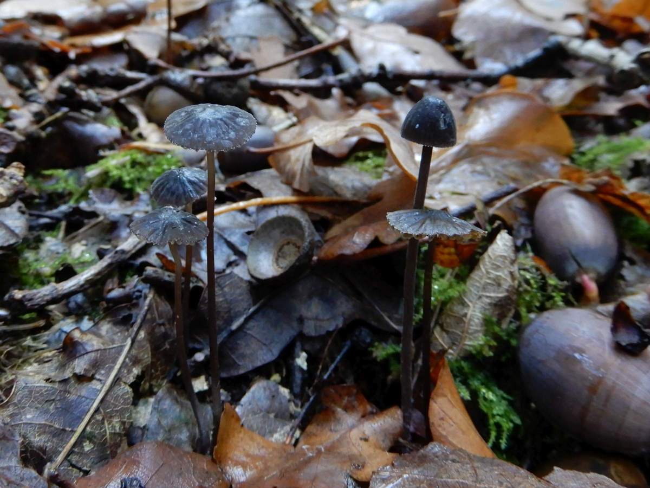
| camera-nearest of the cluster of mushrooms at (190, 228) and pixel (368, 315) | The cluster of mushrooms at (190, 228) |
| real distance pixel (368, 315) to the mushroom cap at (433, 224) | 1.5 in |
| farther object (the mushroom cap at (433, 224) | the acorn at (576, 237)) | The acorn |
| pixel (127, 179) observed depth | 6.3 in |
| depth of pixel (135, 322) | 4.9 in |
